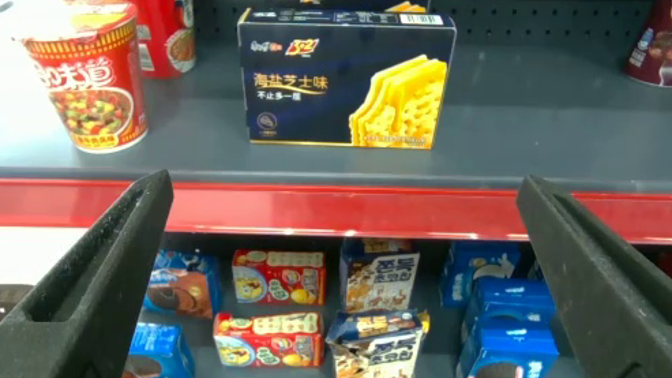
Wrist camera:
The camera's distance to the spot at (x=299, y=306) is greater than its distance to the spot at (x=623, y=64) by 14.0 centimetres.
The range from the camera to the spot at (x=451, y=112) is 44.5 centimetres.
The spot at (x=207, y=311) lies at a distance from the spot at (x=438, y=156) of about 48.2 centimetres.
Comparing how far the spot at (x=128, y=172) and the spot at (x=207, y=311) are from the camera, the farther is the spot at (x=207, y=311).
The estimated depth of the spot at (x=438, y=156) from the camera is 38.3 centimetres.
